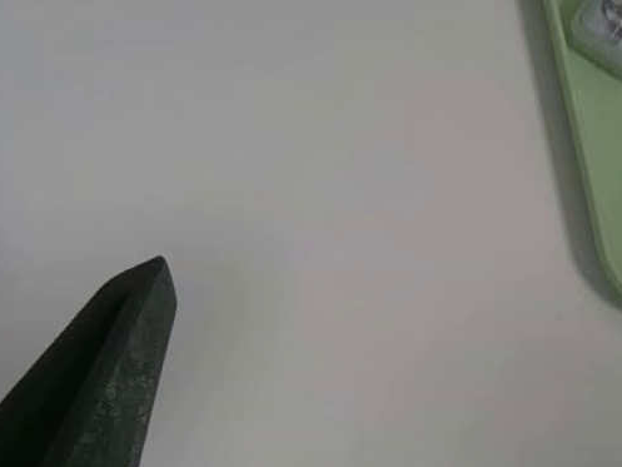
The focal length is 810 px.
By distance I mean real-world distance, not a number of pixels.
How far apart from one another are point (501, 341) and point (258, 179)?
108 millimetres

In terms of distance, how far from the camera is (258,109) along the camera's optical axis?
0.314 meters

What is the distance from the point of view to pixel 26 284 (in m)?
0.299

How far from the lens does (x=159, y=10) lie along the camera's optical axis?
32.3 cm

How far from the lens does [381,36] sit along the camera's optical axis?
1.051ft

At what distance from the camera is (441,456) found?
284mm

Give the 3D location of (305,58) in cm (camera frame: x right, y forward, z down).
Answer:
(-0.1, 31.8, -6.6)

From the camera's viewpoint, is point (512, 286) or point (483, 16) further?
point (483, 16)

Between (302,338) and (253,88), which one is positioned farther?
(253,88)

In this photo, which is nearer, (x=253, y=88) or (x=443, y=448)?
(x=443, y=448)

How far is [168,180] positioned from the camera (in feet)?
1.009

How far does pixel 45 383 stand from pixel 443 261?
0.218 m

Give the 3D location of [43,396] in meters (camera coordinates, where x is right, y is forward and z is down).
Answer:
(-0.031, 0.096, 0.019)

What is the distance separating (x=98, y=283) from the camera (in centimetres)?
29.9

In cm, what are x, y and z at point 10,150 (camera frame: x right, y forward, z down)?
(-10.7, 31.1, -2.9)

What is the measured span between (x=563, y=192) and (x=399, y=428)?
0.363ft

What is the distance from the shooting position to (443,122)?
1.025ft

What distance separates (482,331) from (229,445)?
3.96 inches

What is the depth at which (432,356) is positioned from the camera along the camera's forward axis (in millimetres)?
292

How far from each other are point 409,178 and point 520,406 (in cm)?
9.5

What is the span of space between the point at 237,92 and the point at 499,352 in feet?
0.454
